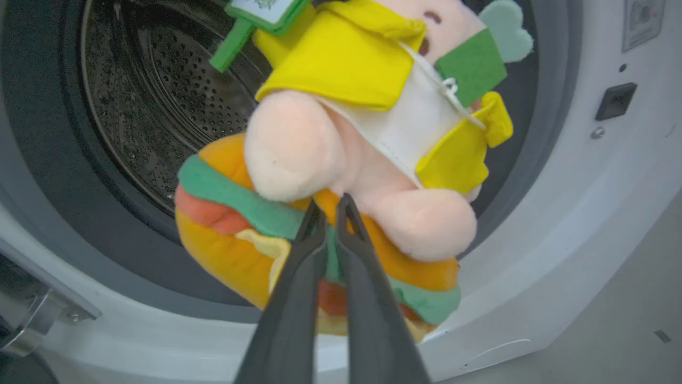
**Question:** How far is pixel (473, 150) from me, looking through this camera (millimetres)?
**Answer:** Approx. 104 millimetres.

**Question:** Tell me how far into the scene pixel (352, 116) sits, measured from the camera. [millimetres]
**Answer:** Approx. 93 millimetres.

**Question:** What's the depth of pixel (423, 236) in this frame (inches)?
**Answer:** Approx. 3.6 inches.

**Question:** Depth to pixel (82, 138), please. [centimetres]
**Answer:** Approx. 17.4 centimetres.

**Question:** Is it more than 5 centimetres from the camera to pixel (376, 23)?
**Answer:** Yes.

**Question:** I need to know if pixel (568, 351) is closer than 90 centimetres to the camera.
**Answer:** Yes.

